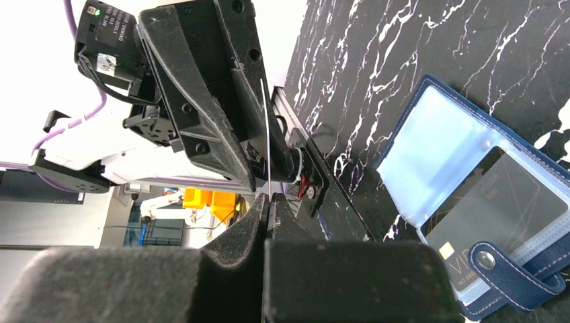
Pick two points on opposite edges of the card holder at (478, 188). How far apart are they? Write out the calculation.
True size ≈ 16.9 cm
Edges: (416, 88), (551, 297)
Size in pixels = √((551 − 416)² + (297 − 88)²) = 249 px
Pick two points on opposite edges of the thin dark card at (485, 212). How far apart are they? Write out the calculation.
True size ≈ 5.1 cm
Edges: (463, 182), (514, 250)
Size in pixels = √((514 − 463)² + (250 − 182)²) = 85 px
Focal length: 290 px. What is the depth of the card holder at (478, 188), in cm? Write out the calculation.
Depth = focal length × true size ÷ size in pixels = 290 × 16.9 ÷ 249 = 19.7 cm
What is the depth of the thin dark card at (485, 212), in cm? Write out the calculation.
Depth = focal length × true size ÷ size in pixels = 290 × 5.1 ÷ 85 = 17.4 cm
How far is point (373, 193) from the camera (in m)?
0.314
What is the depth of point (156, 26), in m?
0.166
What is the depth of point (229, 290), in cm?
4.8
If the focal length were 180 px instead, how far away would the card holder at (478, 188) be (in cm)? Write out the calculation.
Depth = focal length × true size ÷ size in pixels = 180 × 16.9 ÷ 249 = 12.2 cm
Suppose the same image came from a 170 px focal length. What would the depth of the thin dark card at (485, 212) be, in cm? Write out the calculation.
Depth = focal length × true size ÷ size in pixels = 170 × 5.1 ÷ 85 = 10.2 cm
